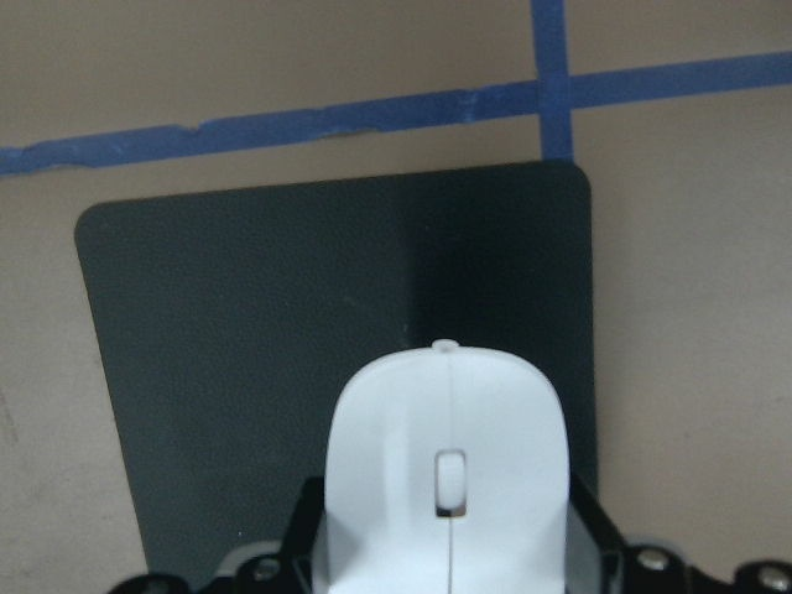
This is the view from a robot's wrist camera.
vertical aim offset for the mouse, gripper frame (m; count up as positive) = +0.02
